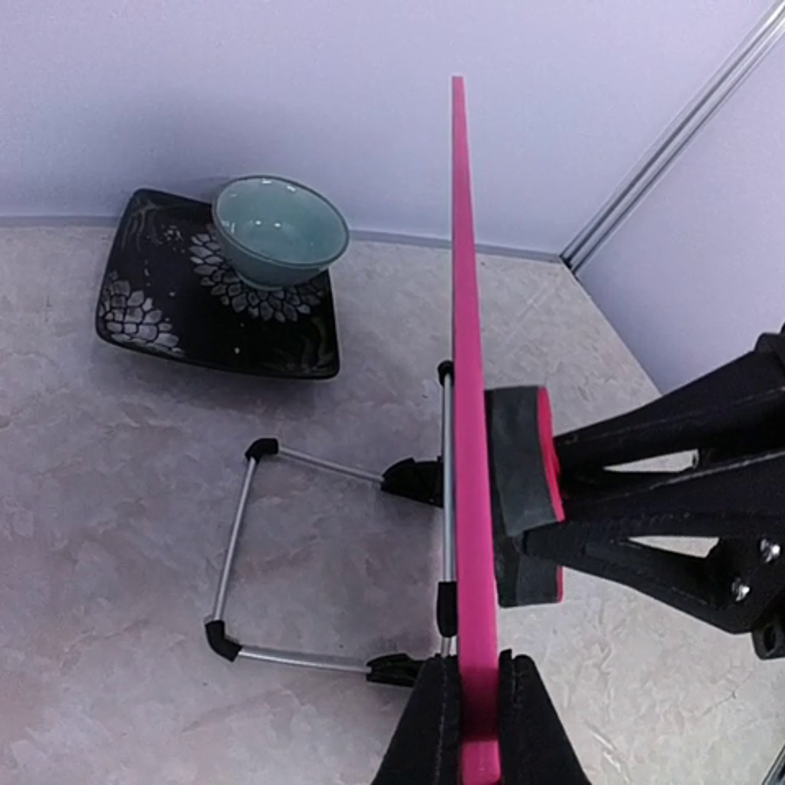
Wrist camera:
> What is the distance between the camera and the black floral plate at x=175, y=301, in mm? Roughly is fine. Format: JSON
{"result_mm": 412}
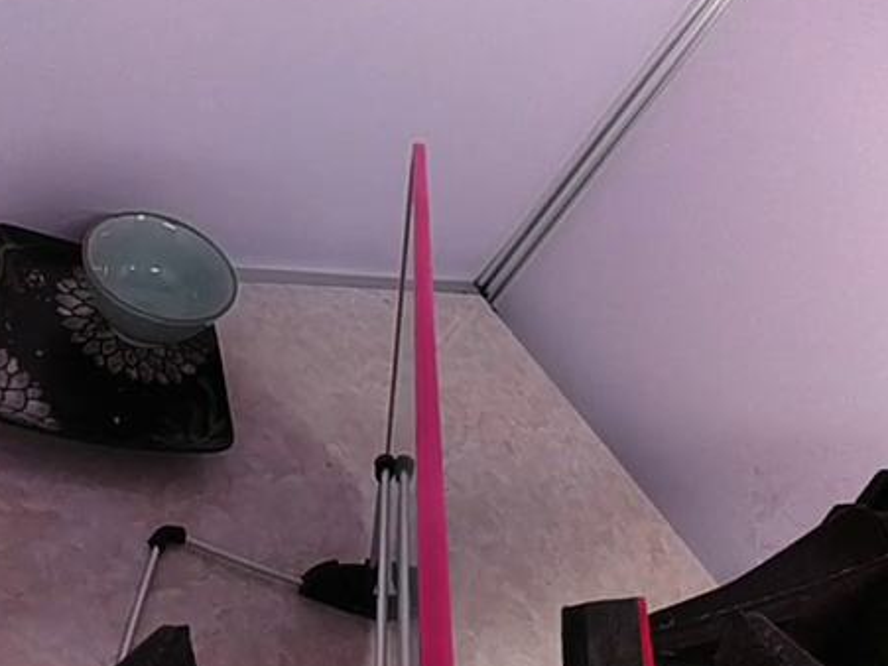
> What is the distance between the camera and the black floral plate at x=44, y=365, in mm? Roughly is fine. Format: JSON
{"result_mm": 415}
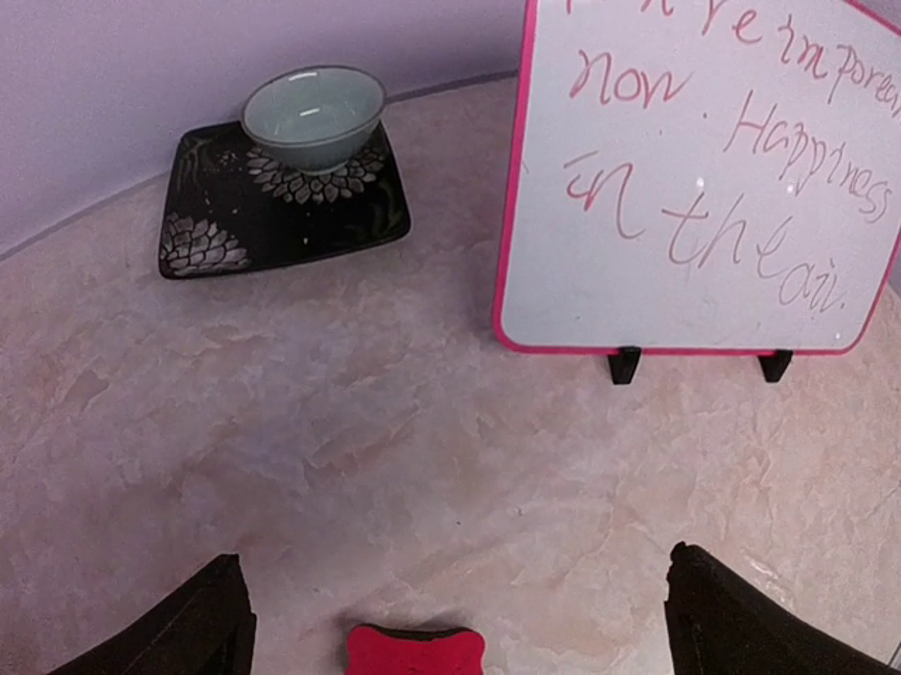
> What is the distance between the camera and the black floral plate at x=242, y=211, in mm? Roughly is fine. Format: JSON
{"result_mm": 373}
